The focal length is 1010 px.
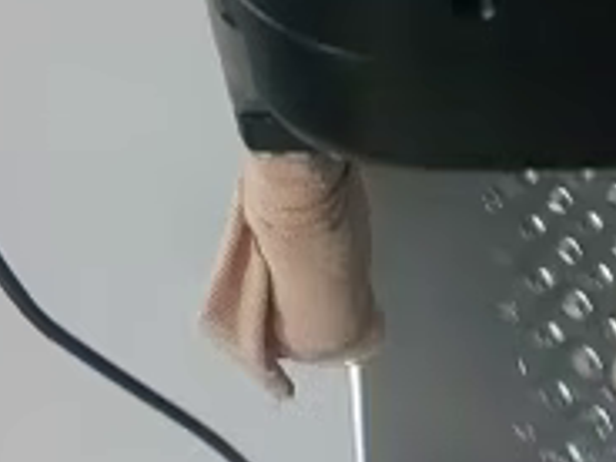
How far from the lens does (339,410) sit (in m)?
0.327

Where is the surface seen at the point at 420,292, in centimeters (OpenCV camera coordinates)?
(3.7, 2.0, 33.2)

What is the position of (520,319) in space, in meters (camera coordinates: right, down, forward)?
(0.069, 0.029, 0.324)

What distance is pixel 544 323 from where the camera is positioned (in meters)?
0.322

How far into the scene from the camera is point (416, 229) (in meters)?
0.344

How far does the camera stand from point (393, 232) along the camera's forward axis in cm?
34.5

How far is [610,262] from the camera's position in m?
0.331

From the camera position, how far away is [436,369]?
31.8 cm

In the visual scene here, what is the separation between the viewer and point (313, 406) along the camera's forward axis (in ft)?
1.080

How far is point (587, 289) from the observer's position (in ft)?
1.072

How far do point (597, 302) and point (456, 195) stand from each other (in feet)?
0.202

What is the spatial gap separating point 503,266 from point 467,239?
16 mm

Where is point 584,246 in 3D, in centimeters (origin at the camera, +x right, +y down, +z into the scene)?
(9.3, 0.5, 33.5)

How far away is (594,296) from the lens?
32.5 centimetres
